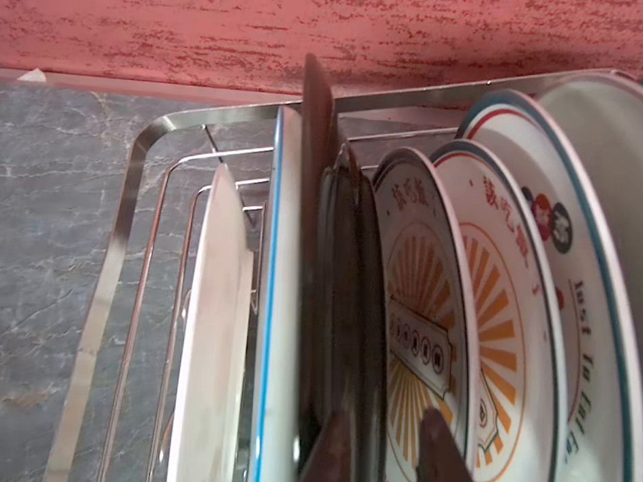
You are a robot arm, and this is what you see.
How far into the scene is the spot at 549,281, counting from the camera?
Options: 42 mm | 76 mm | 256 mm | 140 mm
140 mm
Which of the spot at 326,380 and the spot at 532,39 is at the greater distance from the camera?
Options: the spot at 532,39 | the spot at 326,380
the spot at 532,39
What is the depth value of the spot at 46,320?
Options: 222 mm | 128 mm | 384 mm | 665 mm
384 mm
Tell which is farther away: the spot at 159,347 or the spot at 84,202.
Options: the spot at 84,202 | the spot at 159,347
the spot at 84,202
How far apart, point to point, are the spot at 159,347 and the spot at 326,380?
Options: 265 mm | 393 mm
265 mm
